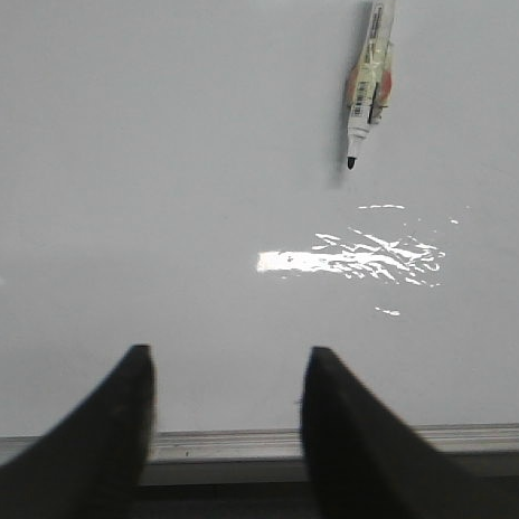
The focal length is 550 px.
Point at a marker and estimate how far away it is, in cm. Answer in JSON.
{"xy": [370, 76], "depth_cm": 36.1}
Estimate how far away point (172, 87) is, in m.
0.384
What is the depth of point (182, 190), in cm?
37.8
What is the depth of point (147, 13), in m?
0.387
